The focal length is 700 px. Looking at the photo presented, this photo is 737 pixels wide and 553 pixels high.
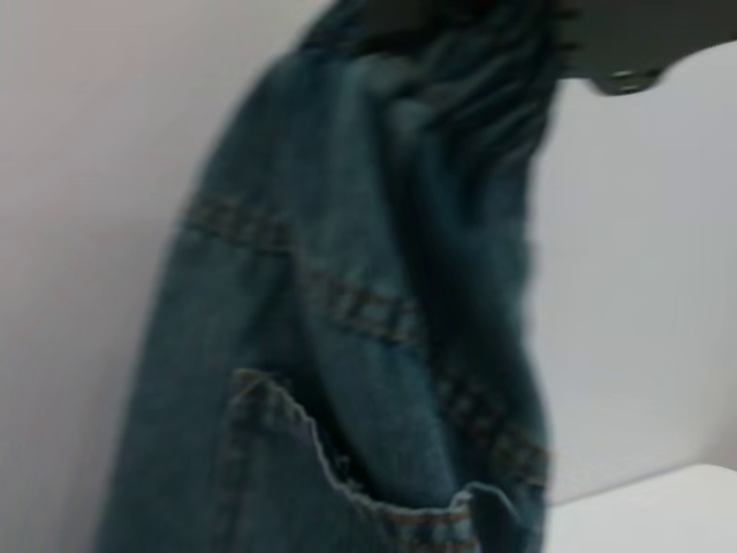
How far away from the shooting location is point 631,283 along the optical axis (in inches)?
19.20

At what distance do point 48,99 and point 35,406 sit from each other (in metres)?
0.124

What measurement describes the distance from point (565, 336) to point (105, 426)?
291 millimetres

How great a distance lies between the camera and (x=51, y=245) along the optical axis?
277 mm

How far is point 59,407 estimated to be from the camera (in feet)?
0.976

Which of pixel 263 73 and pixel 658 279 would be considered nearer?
pixel 263 73

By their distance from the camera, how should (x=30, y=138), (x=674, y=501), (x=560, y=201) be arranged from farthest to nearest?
(x=674, y=501)
(x=560, y=201)
(x=30, y=138)

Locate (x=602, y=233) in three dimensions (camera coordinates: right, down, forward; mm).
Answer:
(156, -30, 456)

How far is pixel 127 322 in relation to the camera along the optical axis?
0.302m

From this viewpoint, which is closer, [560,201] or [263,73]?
[263,73]

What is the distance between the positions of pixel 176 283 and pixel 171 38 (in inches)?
3.94

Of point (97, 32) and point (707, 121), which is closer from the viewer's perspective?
point (97, 32)

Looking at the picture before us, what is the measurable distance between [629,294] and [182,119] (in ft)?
1.100

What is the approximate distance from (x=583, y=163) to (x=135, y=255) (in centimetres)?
26.9

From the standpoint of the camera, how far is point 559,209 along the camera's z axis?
42.4 centimetres

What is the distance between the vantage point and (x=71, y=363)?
295 millimetres

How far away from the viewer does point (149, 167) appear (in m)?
0.288

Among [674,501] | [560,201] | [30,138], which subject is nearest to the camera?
[30,138]

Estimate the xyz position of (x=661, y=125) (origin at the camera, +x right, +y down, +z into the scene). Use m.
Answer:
(0.193, -0.100, 0.454)

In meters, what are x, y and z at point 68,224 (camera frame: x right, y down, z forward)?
(-0.115, -0.022, 0.278)

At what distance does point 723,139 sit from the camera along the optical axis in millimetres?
497

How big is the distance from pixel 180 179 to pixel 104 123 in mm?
37

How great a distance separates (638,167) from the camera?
1.493 feet
